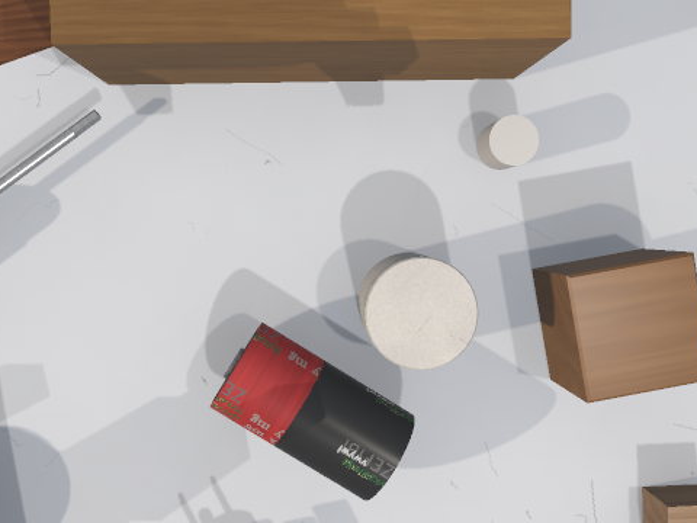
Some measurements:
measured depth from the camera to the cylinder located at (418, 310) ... 10 in
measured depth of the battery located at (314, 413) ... 10 in
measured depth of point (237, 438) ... 11 in
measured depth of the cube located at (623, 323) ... 10 in
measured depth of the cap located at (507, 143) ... 11 in
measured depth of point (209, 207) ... 11 in
